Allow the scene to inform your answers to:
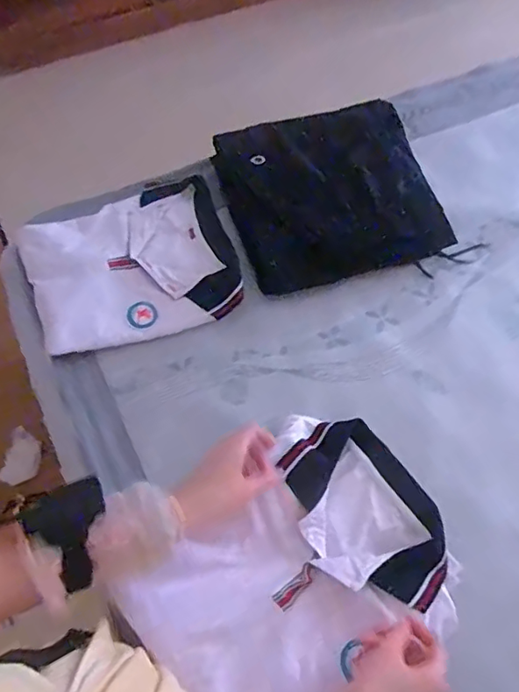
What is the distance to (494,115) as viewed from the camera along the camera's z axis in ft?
3.289

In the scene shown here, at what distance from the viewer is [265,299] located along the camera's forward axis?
780 millimetres

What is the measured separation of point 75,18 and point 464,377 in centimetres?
156.4

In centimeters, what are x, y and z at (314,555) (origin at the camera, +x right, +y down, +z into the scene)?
(6.2, 23.8, 60.7)

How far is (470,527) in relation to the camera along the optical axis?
70.4 cm

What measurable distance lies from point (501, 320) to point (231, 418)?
0.425 meters

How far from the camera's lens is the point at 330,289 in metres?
0.808

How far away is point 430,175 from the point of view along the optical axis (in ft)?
2.925

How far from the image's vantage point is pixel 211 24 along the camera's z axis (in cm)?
184.4

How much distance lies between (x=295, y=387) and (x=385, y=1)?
181.7 cm

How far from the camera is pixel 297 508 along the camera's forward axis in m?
0.633

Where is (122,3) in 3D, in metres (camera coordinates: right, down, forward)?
(-0.415, -1.034, 1.622)

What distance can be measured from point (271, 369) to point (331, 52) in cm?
176.6

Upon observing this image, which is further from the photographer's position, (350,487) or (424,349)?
(424,349)

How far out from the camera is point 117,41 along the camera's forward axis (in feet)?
5.725

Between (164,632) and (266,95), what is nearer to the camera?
(164,632)

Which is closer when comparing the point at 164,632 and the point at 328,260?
the point at 164,632

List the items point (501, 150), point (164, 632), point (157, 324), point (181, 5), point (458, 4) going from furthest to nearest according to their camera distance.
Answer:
point (458, 4) → point (181, 5) → point (501, 150) → point (157, 324) → point (164, 632)

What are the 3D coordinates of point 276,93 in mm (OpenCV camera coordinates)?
(67, -999, 2119)

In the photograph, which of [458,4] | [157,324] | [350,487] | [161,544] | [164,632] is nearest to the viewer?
[161,544]

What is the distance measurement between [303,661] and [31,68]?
1.841 m

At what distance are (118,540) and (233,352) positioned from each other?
0.323 metres

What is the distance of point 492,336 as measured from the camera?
78.3 centimetres
